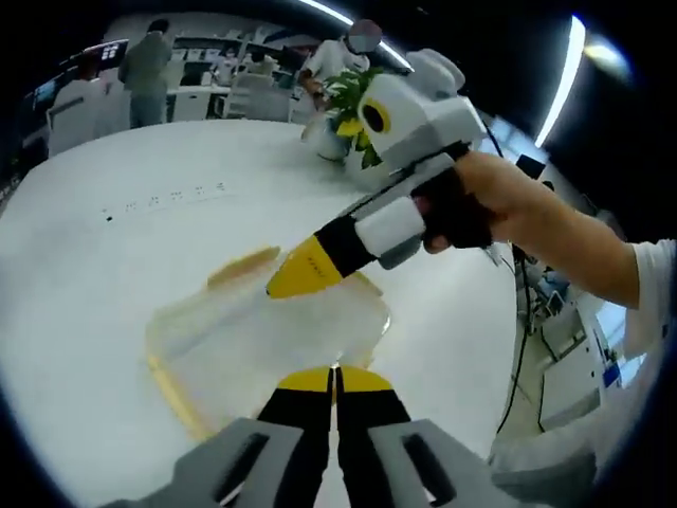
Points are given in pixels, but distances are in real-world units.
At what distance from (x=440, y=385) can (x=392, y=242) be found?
0.750ft

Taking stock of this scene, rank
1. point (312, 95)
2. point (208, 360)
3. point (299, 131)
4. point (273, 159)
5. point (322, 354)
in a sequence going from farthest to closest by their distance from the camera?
point (312, 95) > point (299, 131) > point (273, 159) > point (322, 354) > point (208, 360)

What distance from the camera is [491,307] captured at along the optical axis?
40.0 cm

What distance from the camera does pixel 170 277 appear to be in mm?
199

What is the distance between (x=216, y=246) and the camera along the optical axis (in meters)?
0.256

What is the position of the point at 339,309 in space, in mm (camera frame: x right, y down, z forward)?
(4, 56, 261)

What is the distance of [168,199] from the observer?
0.277 metres

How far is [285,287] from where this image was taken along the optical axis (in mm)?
120

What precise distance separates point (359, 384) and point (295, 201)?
0.360 m

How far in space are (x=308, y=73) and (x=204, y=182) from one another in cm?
112.3

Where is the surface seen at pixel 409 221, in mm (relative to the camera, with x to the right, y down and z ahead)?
(36, -19, 102)

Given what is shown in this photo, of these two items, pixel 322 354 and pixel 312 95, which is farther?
pixel 312 95

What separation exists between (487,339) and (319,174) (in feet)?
1.731

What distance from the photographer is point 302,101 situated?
1.178 m

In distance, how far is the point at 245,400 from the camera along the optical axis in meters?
0.151

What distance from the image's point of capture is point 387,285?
1.069ft

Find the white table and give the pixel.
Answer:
(106, 253)

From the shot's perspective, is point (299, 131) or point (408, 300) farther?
point (299, 131)

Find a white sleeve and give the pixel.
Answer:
(645,287)
